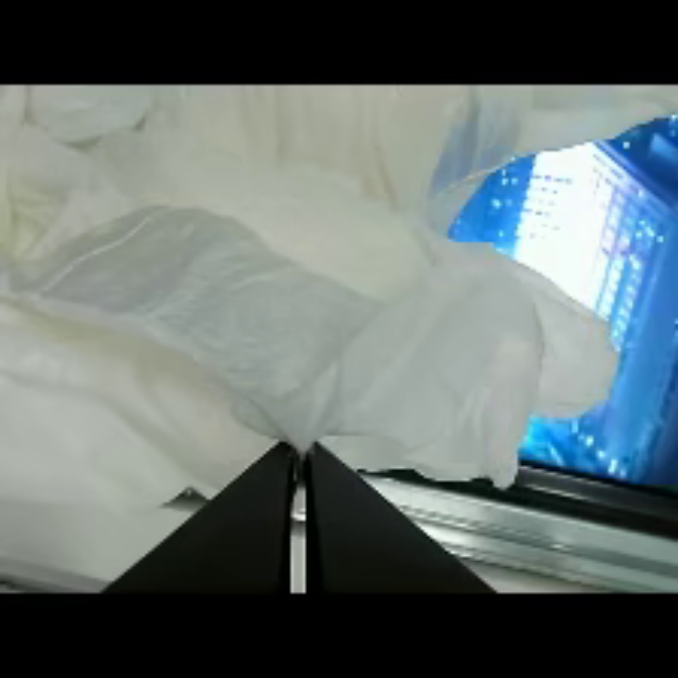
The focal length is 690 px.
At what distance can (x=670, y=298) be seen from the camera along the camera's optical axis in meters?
0.351

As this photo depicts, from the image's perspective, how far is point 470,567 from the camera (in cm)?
41.2

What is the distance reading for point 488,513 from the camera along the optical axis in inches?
15.83

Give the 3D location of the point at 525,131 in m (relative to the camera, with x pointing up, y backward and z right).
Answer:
(0.116, -0.330, 0.110)

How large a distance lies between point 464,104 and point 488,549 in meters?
0.246

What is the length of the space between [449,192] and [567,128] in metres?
0.060

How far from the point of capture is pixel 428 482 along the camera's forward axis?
40.1 centimetres

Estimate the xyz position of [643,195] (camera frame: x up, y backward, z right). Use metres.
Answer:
(0.088, -0.338, 0.170)

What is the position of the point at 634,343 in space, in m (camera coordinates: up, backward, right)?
(0.017, -0.361, 0.177)

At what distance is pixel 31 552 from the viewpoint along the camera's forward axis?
0.446 m

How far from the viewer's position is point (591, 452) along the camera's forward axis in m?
0.383

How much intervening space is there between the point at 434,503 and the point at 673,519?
0.428 feet

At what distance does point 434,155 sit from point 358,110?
0.043 meters

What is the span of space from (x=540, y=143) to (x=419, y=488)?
19.6 centimetres

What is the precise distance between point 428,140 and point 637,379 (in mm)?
167

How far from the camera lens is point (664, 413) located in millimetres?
370

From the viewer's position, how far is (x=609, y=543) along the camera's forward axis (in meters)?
0.397

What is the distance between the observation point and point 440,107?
1.068 ft
